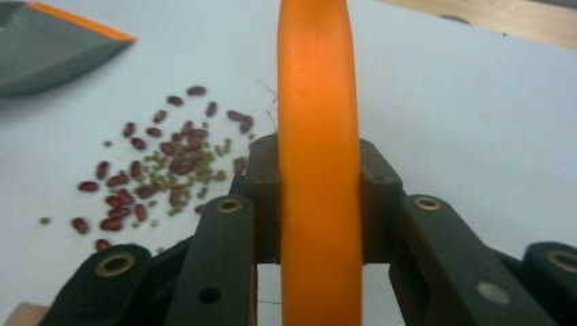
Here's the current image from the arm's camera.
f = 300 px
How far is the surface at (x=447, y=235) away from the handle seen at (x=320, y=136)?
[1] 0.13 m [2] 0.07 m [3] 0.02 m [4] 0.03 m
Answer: 4
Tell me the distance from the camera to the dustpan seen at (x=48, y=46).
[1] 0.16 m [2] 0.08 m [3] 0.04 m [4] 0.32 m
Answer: 4
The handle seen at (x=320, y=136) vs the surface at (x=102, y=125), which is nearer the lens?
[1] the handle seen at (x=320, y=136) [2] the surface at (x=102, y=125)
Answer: 1
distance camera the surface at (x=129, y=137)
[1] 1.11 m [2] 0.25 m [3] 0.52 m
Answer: 2
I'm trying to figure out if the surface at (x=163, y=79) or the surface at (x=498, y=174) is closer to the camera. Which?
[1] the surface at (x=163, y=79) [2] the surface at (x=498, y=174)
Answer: 2
